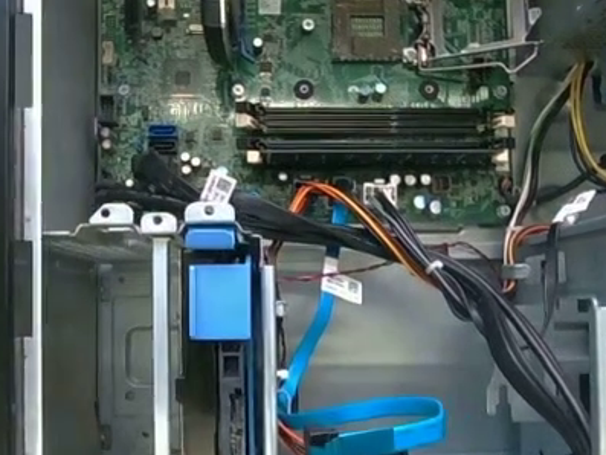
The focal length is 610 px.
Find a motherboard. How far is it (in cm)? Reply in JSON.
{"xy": [287, 46], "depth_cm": 35.8}
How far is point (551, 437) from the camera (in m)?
0.32
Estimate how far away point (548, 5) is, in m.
0.33
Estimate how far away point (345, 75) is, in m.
0.36
